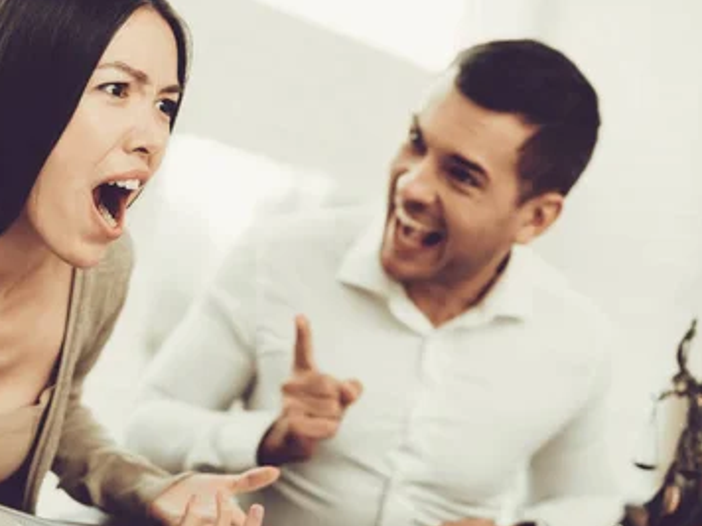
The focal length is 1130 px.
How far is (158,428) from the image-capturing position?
1.72 meters

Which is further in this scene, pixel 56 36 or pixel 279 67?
pixel 279 67

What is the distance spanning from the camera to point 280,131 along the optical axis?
2.49 metres

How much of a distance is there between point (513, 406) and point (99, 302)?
802 millimetres

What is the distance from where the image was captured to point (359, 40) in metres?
2.70

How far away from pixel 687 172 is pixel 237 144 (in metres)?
1.36

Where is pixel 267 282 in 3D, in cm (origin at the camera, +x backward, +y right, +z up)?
(-191, -14, -3)

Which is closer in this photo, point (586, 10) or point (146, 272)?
point (146, 272)

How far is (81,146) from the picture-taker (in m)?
1.14

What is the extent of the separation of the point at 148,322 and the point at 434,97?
0.79m

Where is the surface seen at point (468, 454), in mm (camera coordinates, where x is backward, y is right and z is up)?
(-1870, 193, -315)

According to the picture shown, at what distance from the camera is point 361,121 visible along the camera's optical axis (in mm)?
2712

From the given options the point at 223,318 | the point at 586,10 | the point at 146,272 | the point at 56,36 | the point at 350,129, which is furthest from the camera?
the point at 586,10

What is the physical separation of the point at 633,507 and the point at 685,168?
152 cm

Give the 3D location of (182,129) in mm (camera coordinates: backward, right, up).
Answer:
(-2276, -341, 271)

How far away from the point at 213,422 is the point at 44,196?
60 cm

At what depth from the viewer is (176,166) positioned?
228 centimetres

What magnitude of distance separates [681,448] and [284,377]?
62cm

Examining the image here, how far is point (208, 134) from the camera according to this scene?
2323 mm

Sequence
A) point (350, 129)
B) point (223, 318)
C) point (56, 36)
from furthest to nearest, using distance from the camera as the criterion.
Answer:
point (350, 129) → point (223, 318) → point (56, 36)

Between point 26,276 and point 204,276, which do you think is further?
point 204,276

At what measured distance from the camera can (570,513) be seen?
74.8 inches

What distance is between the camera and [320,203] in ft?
8.51
